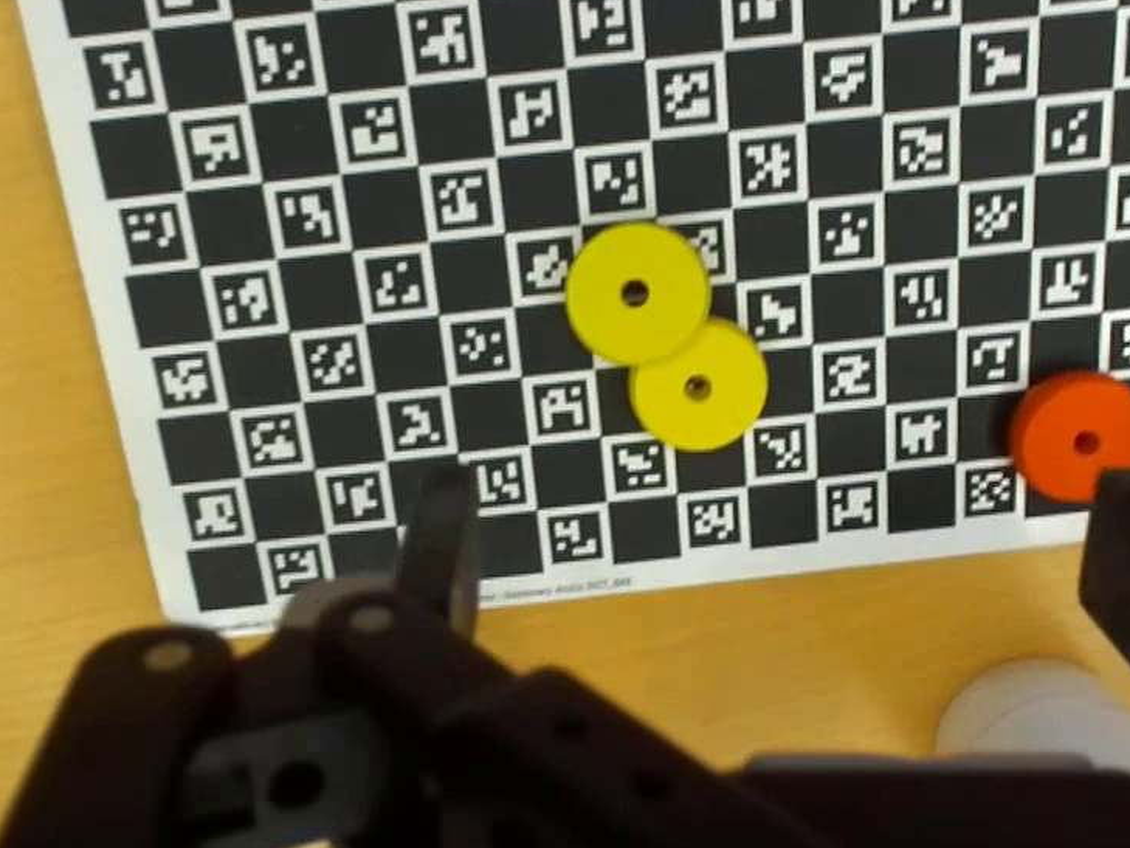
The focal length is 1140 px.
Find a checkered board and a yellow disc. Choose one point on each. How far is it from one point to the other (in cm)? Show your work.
Checkered board: pixel (405, 68), depth ≈ 28.4 cm
Yellow disc: pixel (695, 391), depth ≈ 31.0 cm
Gap across the image ≈ 11.1 cm
Depth gap = 31.0 - 28.4 = 2.6 cm
Straight-line distance = √(gap across the image² + depth gap²) = √(11.1² + 2.6²) = 11.4 cm
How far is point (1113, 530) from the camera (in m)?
0.152
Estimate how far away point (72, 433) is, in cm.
32.1
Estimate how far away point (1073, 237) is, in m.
0.305
